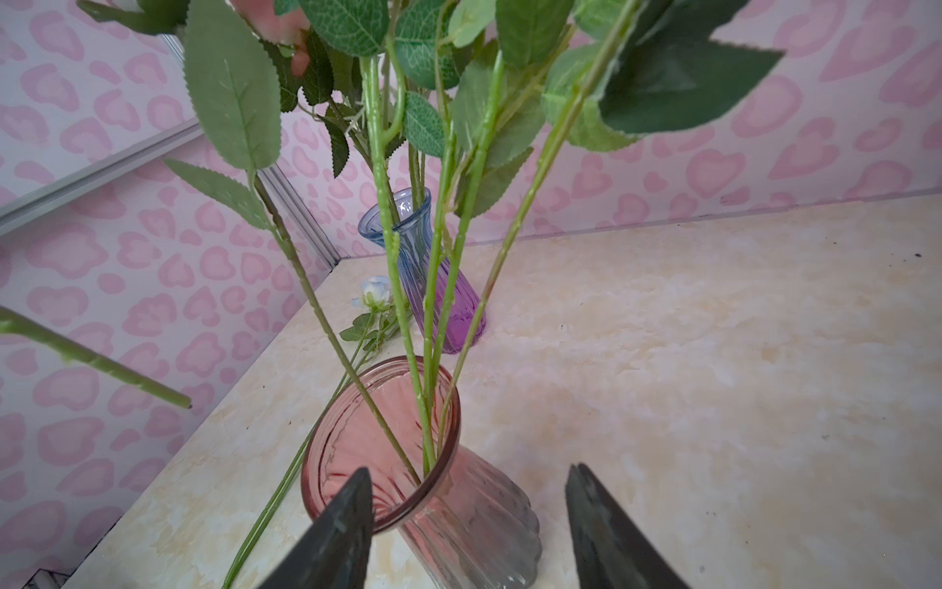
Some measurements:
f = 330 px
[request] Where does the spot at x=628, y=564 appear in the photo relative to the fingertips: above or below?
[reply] below
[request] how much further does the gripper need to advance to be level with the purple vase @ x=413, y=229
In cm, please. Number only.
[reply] 32.1
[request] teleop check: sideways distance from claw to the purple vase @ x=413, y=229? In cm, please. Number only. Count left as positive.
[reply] 6.0
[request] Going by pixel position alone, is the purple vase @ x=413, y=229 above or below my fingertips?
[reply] above
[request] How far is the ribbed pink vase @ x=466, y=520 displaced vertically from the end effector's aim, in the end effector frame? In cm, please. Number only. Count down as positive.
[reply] 14.3
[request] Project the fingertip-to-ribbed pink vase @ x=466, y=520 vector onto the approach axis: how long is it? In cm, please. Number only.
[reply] 7.6
